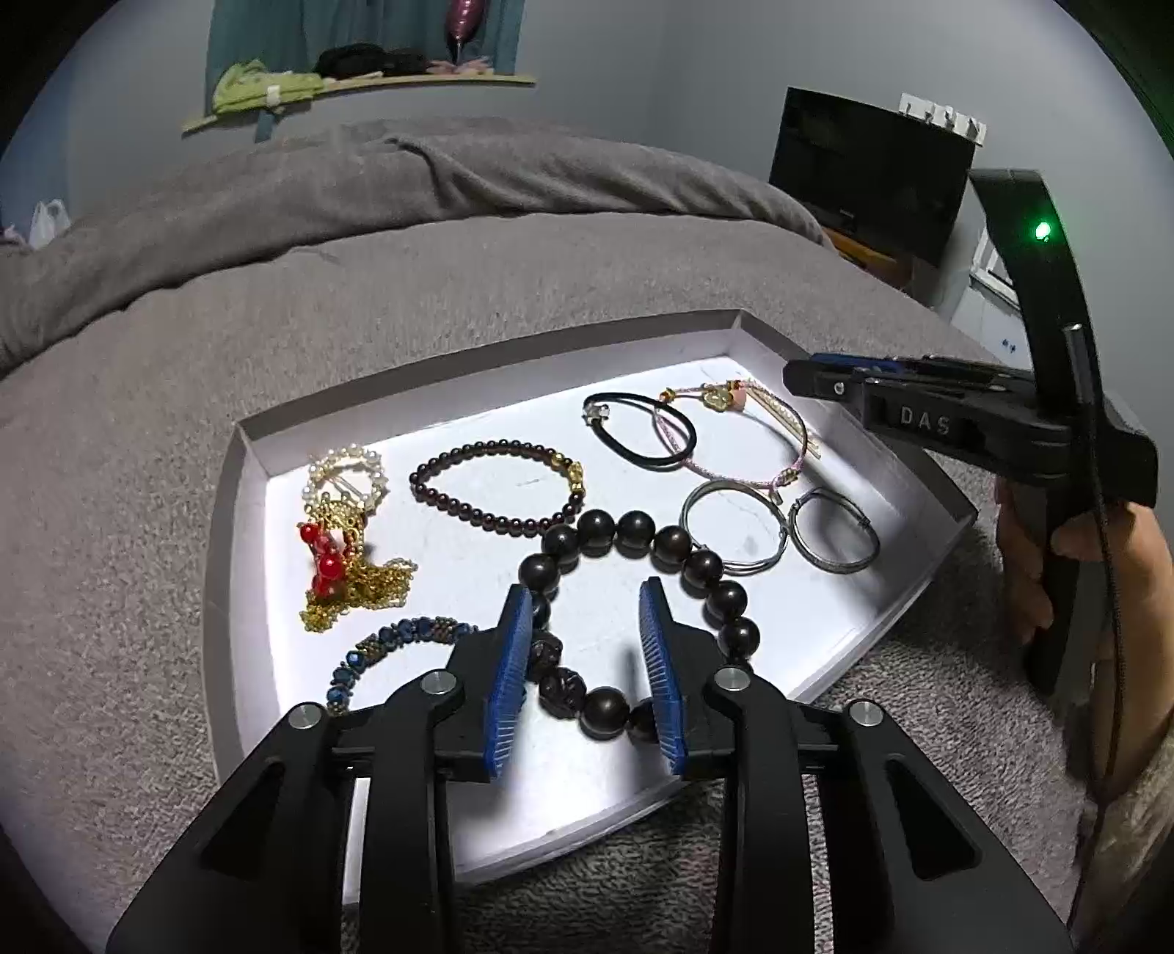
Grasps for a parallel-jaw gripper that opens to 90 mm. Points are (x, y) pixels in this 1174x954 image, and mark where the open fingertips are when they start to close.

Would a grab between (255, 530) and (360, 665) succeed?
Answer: No

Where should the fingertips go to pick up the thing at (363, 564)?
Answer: [[293, 553], [396, 556]]

